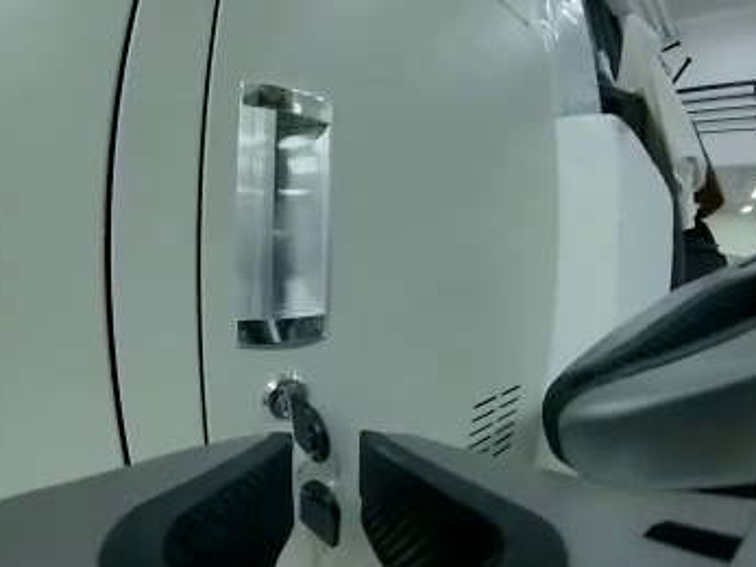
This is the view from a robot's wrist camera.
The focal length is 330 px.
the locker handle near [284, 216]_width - 4.1 centimetres
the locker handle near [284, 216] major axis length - 11.1 centimetres
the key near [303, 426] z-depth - 13.4 centimetres
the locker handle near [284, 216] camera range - 13.5 centimetres
